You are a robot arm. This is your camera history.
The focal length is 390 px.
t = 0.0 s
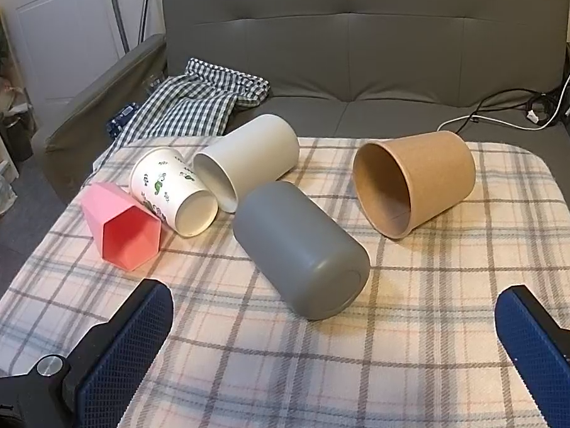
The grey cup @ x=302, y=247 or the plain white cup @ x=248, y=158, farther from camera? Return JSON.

{"estimate": "plain white cup"}

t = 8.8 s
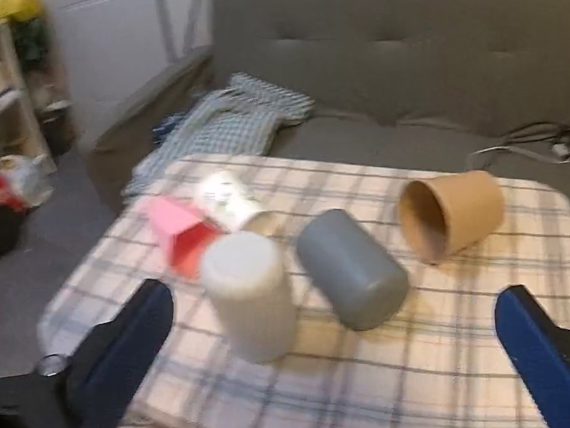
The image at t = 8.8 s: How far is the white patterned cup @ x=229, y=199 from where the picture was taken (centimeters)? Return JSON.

{"estimate_cm": 40.6}

